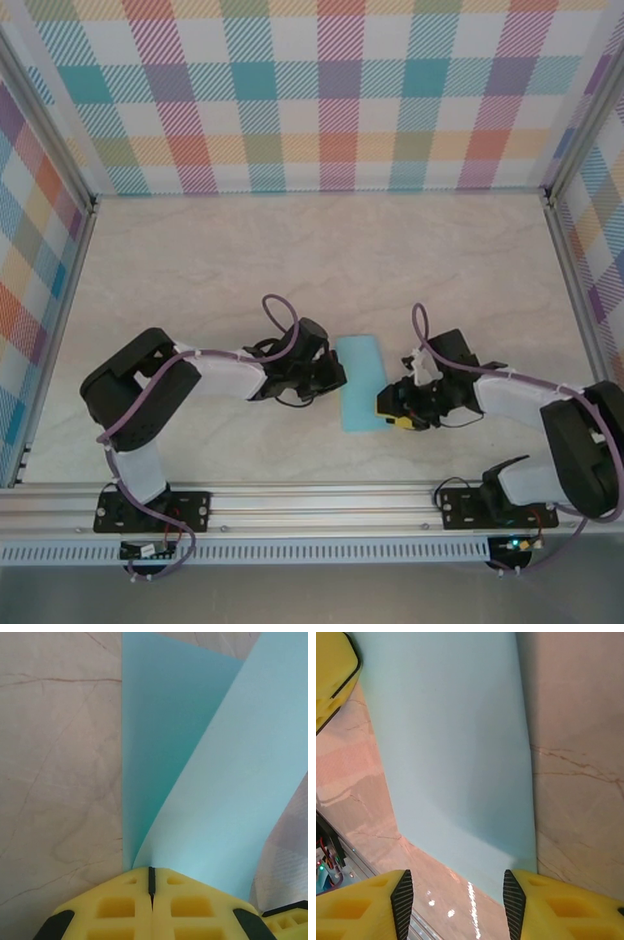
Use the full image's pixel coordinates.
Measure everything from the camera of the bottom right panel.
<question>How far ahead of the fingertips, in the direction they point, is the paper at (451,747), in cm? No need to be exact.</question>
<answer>2 cm</answer>
